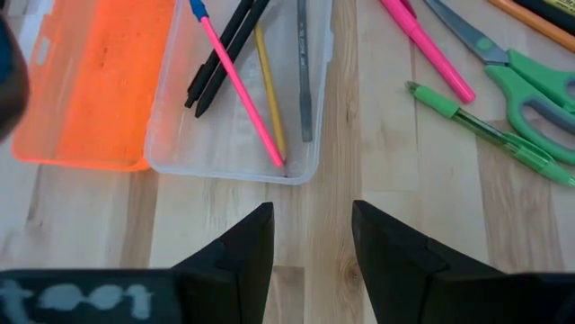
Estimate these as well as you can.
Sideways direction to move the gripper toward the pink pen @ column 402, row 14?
Right
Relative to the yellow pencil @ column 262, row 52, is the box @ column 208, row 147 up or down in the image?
Down
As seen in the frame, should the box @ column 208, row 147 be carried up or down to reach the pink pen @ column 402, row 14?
Up
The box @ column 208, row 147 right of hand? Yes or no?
No
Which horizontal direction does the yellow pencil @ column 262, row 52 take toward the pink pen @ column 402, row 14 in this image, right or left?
Right
